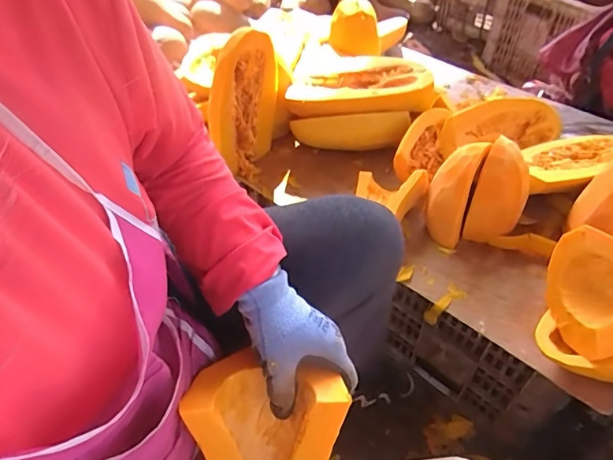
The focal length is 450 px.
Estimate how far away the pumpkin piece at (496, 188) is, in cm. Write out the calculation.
Edges: (512, 140), (478, 242)
True size ≈ 16.1 cm
Size in pixels = √((512 - 478)² + (242 - 140)²) = 108 px
Distance from the camera = focal length × true size / size in pixels = 450 × 16.1 / 108 = 67.1 cm
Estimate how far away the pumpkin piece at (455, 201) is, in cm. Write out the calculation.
Edges: (477, 142), (442, 247)
True size ≈ 16.8 cm
Size in pixels = √((477 - 442)² + (247 - 142)²) = 111 px
Distance from the camera = focal length × true size / size in pixels = 450 × 16.8 / 111 = 68.1 cm
